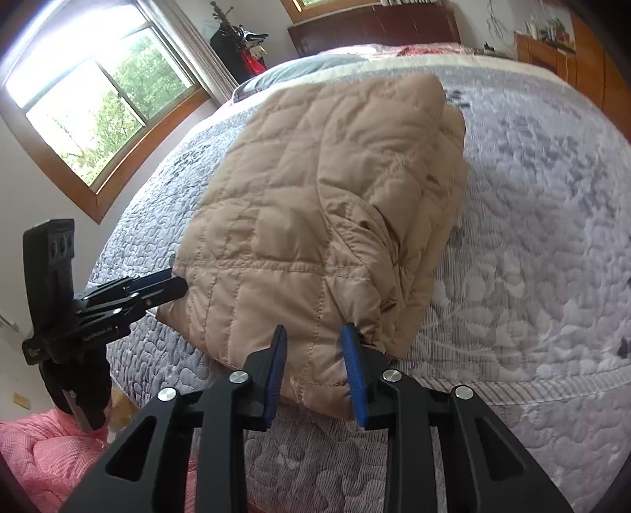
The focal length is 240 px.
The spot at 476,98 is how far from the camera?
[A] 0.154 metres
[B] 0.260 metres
B
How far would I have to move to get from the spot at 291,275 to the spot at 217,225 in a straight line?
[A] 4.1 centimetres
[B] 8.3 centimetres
B
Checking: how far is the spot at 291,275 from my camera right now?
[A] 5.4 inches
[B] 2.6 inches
A
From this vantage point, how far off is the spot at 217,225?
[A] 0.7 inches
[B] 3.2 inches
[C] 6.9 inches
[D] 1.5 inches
C
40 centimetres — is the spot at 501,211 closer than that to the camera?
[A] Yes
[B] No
A
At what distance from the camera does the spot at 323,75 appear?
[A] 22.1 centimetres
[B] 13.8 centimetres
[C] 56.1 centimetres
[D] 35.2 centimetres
C
